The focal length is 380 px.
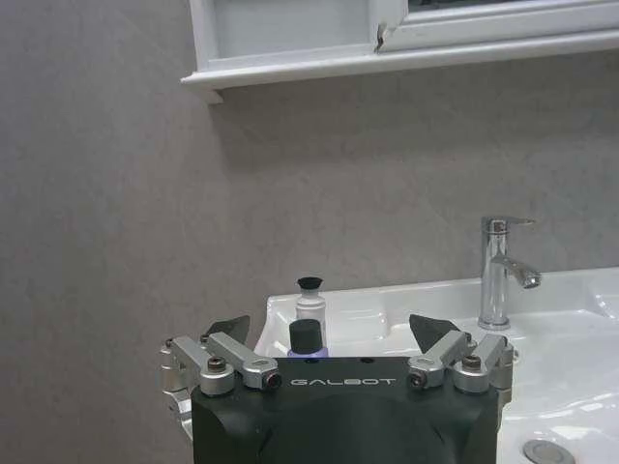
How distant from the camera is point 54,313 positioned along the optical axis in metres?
0.74

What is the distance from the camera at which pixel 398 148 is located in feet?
2.24

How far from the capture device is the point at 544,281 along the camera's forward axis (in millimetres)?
684

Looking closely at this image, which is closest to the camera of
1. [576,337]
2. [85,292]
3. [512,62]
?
[576,337]

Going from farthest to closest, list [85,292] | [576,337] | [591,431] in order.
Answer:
[85,292], [576,337], [591,431]

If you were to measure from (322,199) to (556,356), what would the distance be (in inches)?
17.98

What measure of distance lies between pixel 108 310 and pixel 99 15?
53.9 cm

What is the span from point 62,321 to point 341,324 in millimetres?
547

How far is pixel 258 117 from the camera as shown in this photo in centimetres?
68.1

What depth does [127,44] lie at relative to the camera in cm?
67.5

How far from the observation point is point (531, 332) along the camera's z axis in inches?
24.46

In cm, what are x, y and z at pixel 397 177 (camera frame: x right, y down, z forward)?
(15.8, -10.9, 68.9)

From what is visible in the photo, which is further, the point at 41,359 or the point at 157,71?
the point at 41,359

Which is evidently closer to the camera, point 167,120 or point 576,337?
point 576,337

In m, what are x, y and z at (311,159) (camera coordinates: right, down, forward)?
(0.003, -0.142, 0.688)

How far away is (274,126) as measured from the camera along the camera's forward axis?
0.68 metres

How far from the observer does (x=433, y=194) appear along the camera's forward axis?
0.69m

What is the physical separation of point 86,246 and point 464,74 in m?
0.76

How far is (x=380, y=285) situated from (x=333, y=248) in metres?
0.11

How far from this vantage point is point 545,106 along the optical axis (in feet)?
2.19

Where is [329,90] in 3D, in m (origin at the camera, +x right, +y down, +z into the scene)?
(0.034, -0.260, 0.672)

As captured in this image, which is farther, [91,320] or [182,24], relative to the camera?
[91,320]

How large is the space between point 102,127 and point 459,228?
0.68 metres
